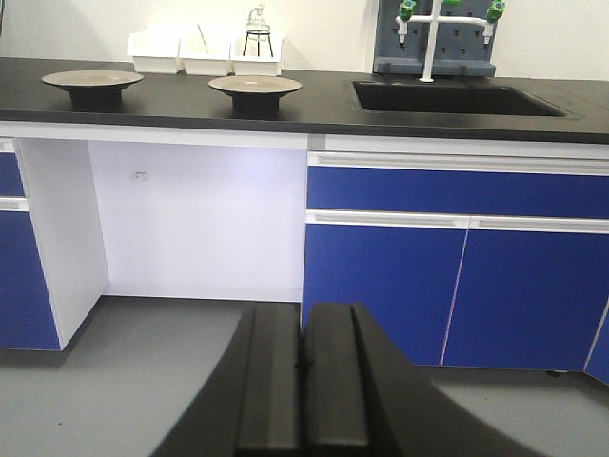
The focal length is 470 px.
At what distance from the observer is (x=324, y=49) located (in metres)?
1.683

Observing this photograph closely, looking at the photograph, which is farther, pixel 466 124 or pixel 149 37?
pixel 149 37

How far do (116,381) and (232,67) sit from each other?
100.7 cm

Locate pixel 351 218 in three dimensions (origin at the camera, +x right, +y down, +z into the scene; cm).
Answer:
(11.3, 1.2, 114.2)

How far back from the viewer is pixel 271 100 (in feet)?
3.770

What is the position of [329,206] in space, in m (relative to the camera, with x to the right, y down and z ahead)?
(0.059, -0.018, 1.131)

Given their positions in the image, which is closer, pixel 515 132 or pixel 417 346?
pixel 515 132

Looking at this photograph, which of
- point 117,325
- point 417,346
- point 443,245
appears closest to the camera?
point 443,245

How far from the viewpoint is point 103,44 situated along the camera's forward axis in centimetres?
169.4

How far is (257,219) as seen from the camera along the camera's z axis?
1.551 m

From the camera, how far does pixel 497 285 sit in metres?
1.205

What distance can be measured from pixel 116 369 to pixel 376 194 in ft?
2.989

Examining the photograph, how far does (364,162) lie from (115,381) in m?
0.931

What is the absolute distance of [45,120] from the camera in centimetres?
103.9

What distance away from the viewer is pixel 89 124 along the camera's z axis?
3.421 ft

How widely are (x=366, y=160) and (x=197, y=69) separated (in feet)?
2.401

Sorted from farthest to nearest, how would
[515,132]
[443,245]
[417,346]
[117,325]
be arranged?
[117,325]
[417,346]
[443,245]
[515,132]

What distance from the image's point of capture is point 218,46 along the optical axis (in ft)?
5.414

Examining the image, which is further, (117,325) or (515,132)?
(117,325)

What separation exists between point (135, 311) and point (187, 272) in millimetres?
221

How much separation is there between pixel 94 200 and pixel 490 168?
3.846 ft

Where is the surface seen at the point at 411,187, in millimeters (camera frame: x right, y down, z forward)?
(249, -62, 1106)

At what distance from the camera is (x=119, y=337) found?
1.511 metres
